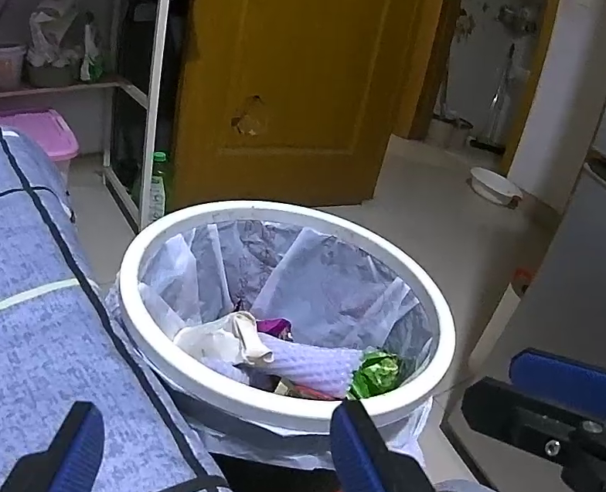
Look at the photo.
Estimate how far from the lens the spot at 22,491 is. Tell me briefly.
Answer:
About 0.066 m from the camera.
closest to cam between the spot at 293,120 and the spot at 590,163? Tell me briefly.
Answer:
That's the spot at 590,163.
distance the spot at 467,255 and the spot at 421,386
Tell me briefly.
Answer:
1.550 m or so.
